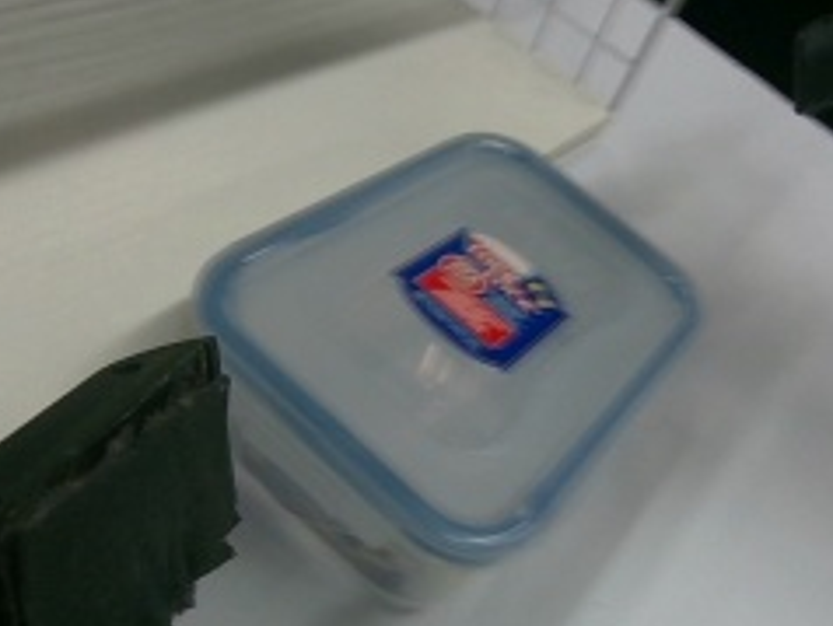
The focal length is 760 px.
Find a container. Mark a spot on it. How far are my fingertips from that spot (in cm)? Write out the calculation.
Where the fingertips would meet: pixel (582, 397), depth ≈ 11.4 cm
Container: pixel (449, 319), depth ≈ 17.8 cm
Ahead = object depth − fingertip depth = 17.8 − 11.4 = 6.4 cm
Right of the fingertips ≈ -2.6 cm
Down from the fingertips ≈ -1.4 cm
Total distance = √(ahead² + right² + down²) = √(6.4² + (-2.6)² + (-1.4)²) = 7.0 cm
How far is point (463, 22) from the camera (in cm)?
34.1
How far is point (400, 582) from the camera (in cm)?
18.8
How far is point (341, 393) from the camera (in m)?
0.155
